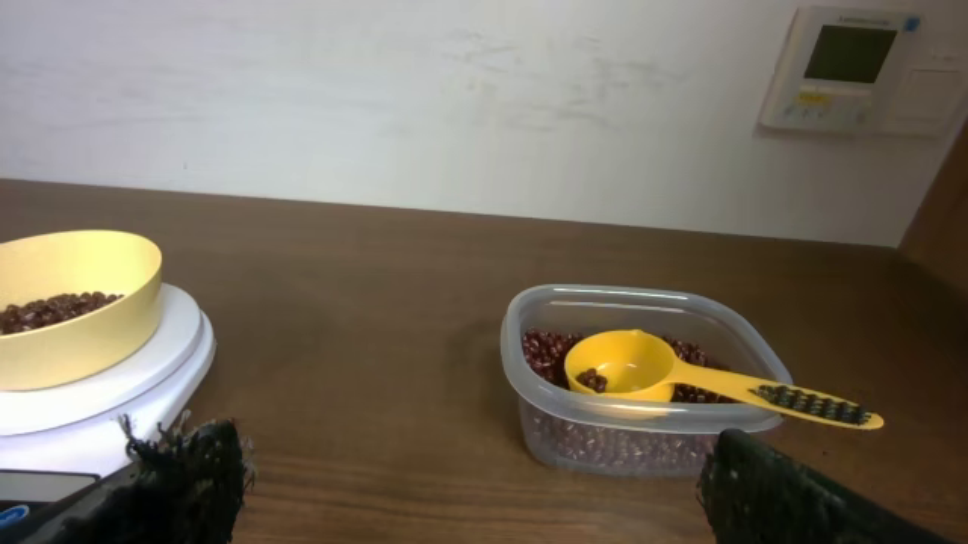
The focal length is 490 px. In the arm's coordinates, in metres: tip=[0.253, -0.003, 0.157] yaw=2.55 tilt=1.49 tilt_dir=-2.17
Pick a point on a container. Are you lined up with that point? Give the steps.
Container: at (596, 435)
Spot straight below the gripper: below the picture
Gap right in the picture ≈ 0.071 m
Gap up in the picture ≈ 0.121 m
Picture right, in the arm's axes = (cos(yaw), sin(yaw)) = (cos(2.55), sin(2.55)) = (-0.830, 0.558)
Picture up, in the arm's axes = (-sin(yaw), cos(yaw)) = (-0.558, -0.830)
Move = gap right × picture right + gap up × picture up = 0.071 × (-0.830, 0.558) + 0.121 × (-0.558, -0.830) = (-0.126, -0.061) m
Target = tip + move = (0.253, -0.003) + (-0.126, -0.061) = (0.127, -0.064) m
Length of the move = √((-0.126)² + (-0.061)²) = 0.140 m
Lined up (within 0.02 m)? 0.140 ≥ 0.02, so no
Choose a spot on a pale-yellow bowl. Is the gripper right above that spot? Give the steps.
Pale-yellow bowl: at (82, 262)
Spot straight below the gripper: below the picture
Gap right in the picture ≈ -0.265 m
Gap up in the picture ≈ 0.223 m
Picture right, in the arm's axes = (cos(yaw), sin(yaw)) = (cos(2.55), sin(2.55)) = (-0.830, 0.558)
Picture up, in the arm's axes = (-sin(yaw), cos(yaw)) = (-0.558, -0.830)
Move = gap right × picture right + gap up × picture up = -0.265 × (-0.830, 0.558) + 0.223 × (-0.558, -0.830) = (0.096, -0.333) m
Target = tip + move = (0.253, -0.003) + (0.096, -0.333) = (0.349, -0.336) m
Length of the move = √(0.096² + (-0.333)²) = 0.347 m
Lined up (within 0.02 m)? 0.347 ≥ 0.02, so no
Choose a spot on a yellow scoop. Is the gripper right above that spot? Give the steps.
Yellow scoop: at (629, 355)
Spot straight below the gripper: below the picture
Gap right in the picture ≈ 0.104 m
Gap up in the picture ≈ 0.182 m
Picture right, in the arm's axes = (cos(yaw), sin(yaw)) = (cos(2.55), sin(2.55)) = (-0.830, 0.558)
Picture up, in the arm's axes = (-sin(yaw), cos(yaw)) = (-0.558, -0.830)
Move = gap right × picture right + gap up × picture up = 0.104 × (-0.830, 0.558) + 0.182 × (-0.558, -0.830) = (-0.188, -0.093) m
Target = tip + move = (0.253, -0.003) + (-0.188, -0.093) = (0.065, -0.096) m
Length of the move = √((-0.188)² + (-0.093)²) = 0.210 m
Lined up (within 0.02 m)? 0.210 ≥ 0.02, so no
